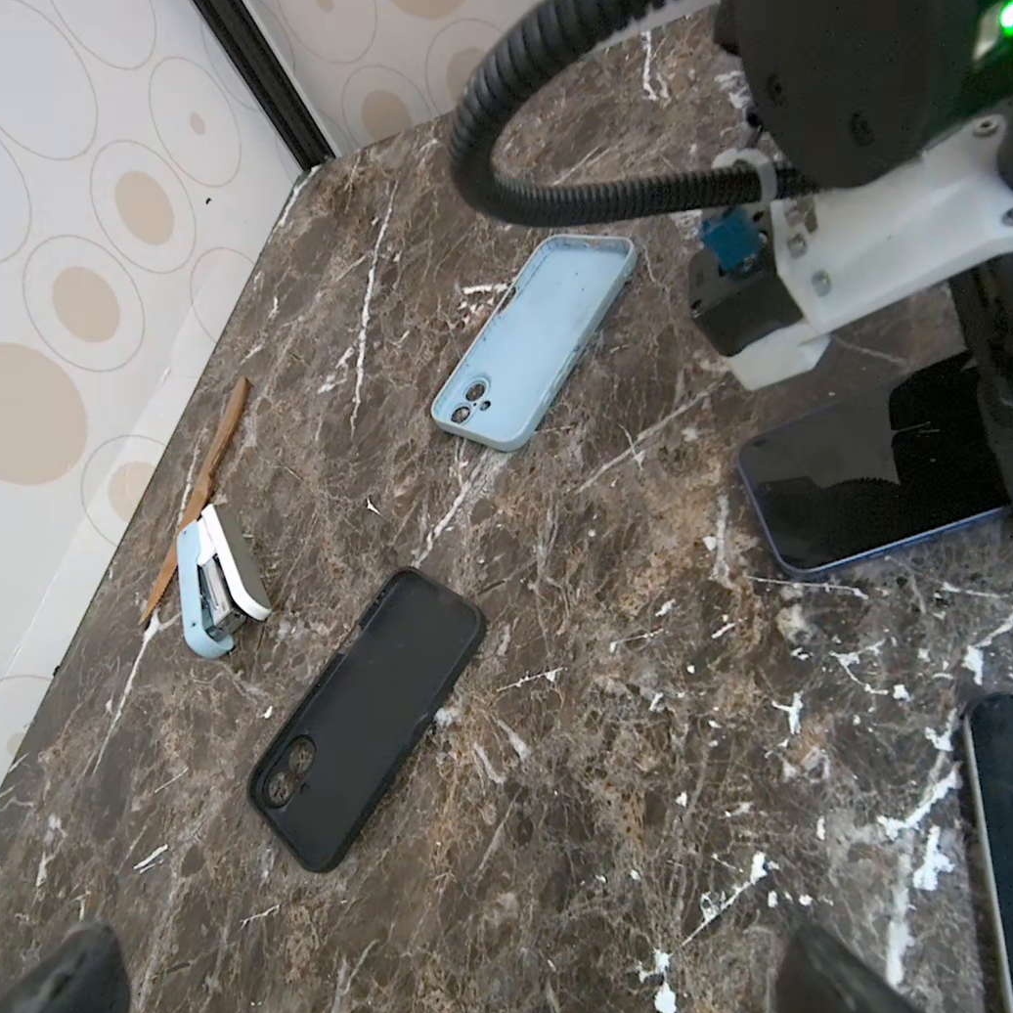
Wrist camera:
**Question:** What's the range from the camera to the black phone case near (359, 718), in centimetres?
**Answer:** 35.3

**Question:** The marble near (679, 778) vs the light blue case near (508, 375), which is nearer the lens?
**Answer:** marble

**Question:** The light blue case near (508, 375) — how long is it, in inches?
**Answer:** 6.0

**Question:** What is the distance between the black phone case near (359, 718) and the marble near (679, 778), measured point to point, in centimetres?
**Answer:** 16.6

